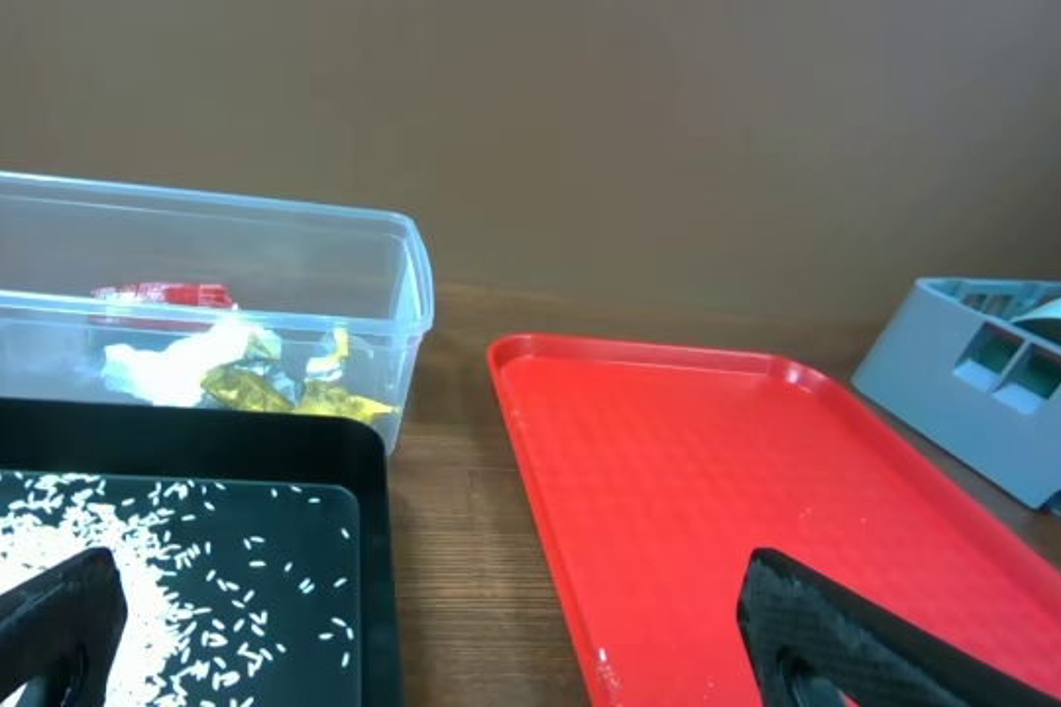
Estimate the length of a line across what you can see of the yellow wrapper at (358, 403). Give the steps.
Physical size ≈ 5.0 cm
Edge pixels: (303, 395), (394, 409)
Size in the image = sqrt((394 - 303)^2 + (409 - 395)^2) = 92 px
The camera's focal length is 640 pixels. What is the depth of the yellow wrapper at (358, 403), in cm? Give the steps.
Distance = focal length * physical size / size in the image = 640 * 5.0 / 92 = 34.8 cm
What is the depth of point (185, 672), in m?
0.247
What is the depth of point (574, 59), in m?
0.533
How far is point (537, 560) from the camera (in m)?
0.329
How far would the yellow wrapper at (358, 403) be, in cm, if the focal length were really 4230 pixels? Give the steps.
Distance = focal length * physical size / size in the image = 4230 * 5.0 / 92 = 229.9 cm
